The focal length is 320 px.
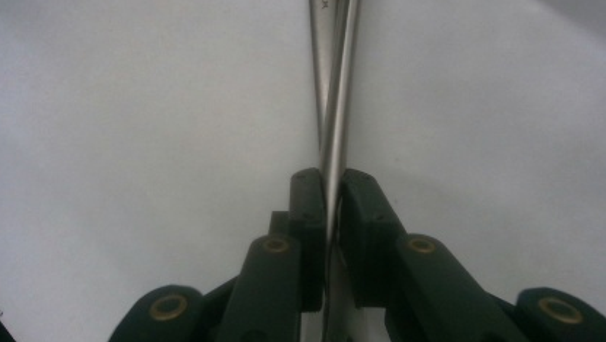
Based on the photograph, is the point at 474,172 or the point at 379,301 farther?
the point at 474,172

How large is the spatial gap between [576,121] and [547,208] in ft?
0.104

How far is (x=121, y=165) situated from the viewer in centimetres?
13.1

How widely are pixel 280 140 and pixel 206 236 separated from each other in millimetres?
47

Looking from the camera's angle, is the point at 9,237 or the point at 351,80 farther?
the point at 9,237

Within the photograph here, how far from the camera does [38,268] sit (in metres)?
0.131

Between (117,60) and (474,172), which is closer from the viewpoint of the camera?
(474,172)

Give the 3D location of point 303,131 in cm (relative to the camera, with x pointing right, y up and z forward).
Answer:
(0.0, 1.5, 12.1)

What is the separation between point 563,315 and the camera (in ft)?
0.170

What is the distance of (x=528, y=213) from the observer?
0.349 ft

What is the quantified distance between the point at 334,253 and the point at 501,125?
0.249ft

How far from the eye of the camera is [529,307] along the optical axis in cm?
5.3

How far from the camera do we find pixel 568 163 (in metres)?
0.106

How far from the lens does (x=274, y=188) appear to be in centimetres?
12.0

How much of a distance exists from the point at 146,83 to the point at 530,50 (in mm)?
149

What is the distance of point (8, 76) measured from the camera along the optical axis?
14.5 centimetres

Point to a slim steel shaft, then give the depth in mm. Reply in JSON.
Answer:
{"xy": [335, 143], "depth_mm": 96}

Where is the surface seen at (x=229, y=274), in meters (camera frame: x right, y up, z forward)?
(-0.028, -0.039, 0.119)
